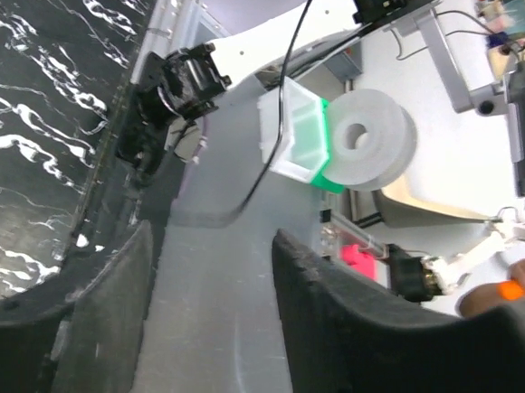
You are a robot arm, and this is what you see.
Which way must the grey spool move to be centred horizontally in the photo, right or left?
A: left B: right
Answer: A
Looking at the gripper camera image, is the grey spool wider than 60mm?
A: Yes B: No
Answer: A
